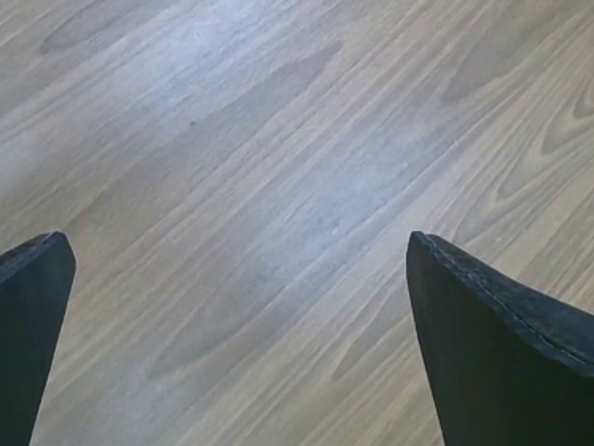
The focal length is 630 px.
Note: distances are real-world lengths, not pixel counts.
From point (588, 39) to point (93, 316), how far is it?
13.52 inches

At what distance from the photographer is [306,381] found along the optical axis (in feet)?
1.062

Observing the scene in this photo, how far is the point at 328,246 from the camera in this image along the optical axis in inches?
12.90

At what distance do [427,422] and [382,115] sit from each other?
17.0 centimetres

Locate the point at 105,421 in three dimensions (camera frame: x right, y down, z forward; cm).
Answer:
(-8.7, 9.0, 28.4)

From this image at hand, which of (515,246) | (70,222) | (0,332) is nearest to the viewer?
(0,332)

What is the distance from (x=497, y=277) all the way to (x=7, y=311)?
8.8 cm

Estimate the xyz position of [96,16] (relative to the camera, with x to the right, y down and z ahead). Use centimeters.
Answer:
(-9.3, -9.6, 27.8)

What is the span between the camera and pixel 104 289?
0.927ft

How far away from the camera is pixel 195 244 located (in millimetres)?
299

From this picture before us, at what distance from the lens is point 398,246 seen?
345 millimetres

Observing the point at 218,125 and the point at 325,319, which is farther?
the point at 325,319

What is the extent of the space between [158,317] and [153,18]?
142 mm

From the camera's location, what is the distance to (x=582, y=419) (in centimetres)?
7.3

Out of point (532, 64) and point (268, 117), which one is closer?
point (268, 117)

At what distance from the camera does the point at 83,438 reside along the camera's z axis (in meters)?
0.280

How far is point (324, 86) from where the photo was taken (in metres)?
0.325

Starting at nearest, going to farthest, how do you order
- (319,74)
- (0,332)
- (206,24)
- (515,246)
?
(0,332), (206,24), (319,74), (515,246)

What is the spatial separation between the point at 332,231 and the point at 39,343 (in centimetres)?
21.4

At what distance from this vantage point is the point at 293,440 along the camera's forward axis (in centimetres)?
32.1

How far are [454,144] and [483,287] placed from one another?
26.5cm

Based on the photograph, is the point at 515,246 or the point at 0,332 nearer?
the point at 0,332

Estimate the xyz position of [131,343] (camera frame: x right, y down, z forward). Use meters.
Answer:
(-0.077, 0.055, 0.288)
